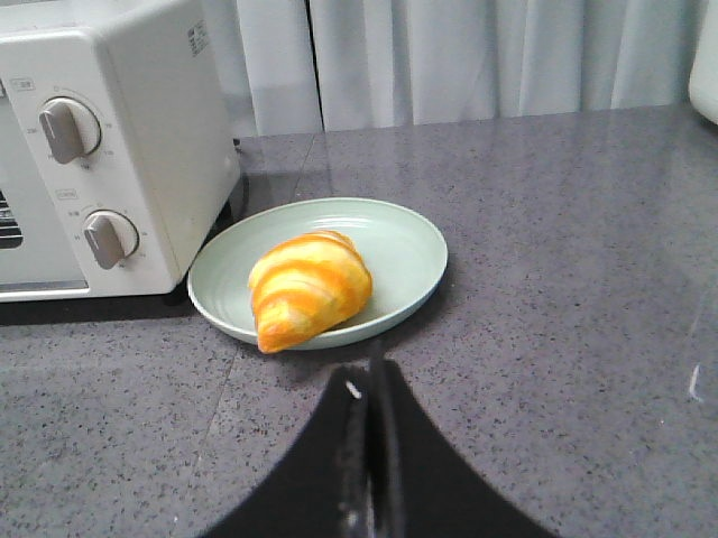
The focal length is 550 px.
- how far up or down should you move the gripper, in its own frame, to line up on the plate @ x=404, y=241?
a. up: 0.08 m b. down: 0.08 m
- b. down: 0.08 m
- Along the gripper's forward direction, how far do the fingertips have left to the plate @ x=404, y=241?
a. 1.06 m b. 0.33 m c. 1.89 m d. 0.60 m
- b. 0.33 m
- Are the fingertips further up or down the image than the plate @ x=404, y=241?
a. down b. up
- a. down
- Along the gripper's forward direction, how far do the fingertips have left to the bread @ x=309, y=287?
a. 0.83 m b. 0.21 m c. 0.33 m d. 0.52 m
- b. 0.21 m
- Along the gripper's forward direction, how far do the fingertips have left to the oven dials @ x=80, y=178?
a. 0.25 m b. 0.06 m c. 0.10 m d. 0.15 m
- a. 0.25 m
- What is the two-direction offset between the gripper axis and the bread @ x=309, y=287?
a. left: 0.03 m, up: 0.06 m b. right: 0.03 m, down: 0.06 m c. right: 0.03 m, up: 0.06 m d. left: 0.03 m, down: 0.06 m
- d. left: 0.03 m, down: 0.06 m
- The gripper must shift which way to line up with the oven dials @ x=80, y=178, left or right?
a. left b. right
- a. left
